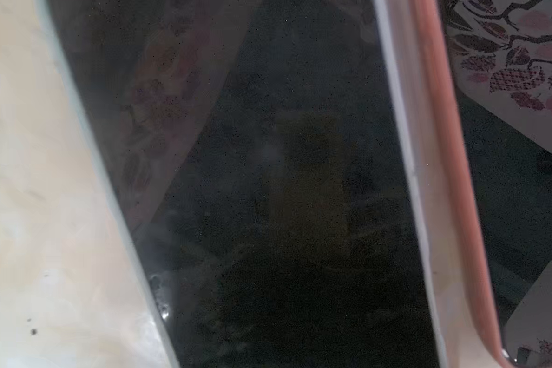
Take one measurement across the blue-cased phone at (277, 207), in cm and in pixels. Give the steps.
Actual size ≈ 6.9 cm
Edges: (127, 238), (407, 181)
Size in pixels = √((407 - 127)² + (238 - 181)²) = 286 px
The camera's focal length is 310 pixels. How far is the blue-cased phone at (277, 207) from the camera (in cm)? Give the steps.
Depth = focal length × actual size / size in pixels = 310 × 6.9 / 286 = 7.5 cm
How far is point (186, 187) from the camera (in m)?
0.07
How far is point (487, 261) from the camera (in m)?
0.08
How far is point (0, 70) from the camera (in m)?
0.08
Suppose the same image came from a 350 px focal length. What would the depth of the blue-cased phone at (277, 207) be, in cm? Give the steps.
Depth = focal length × actual size / size in pixels = 350 × 6.9 / 286 = 8.4 cm
